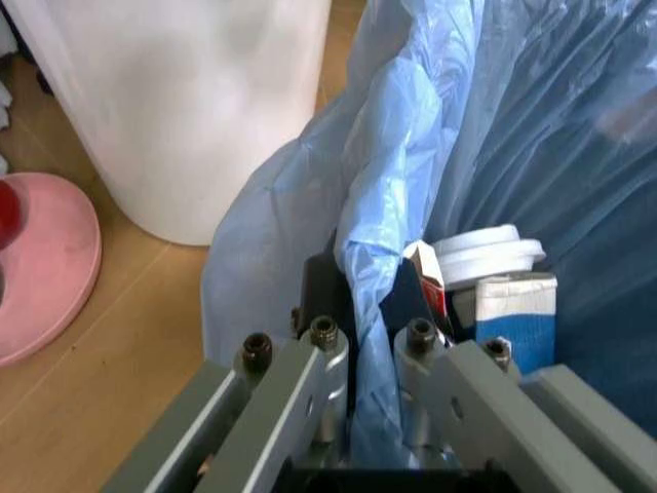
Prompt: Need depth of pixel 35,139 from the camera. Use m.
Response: approximately 0.516 m

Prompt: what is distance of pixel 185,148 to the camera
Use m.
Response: approximately 0.353 m

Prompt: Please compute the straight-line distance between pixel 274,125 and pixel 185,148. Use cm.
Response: approximately 10.1 cm

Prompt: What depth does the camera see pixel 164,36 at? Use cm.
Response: approximately 26.5 cm

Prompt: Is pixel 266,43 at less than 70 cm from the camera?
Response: yep

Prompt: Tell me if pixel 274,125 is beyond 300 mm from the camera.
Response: yep

